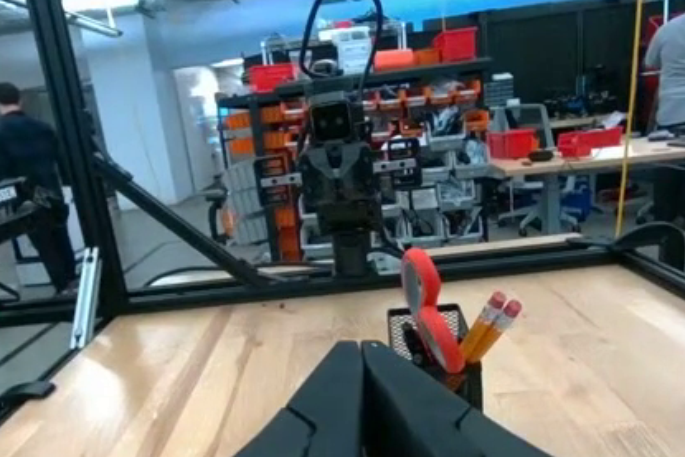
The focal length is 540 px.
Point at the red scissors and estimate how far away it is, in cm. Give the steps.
Location: (421, 279)
Endpoints: (411, 250), (448, 371)
Apparent size = sqrt((448 - 411)^2 + (371 - 250)^2) = 127 px
Real size ≈ 7.0 cm
Depth = focal length * real size / apparent size = 540 * 7.0 / 127 = 29.8 cm
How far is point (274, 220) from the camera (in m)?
2.373
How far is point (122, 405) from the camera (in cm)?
52.1
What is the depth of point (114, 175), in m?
0.722
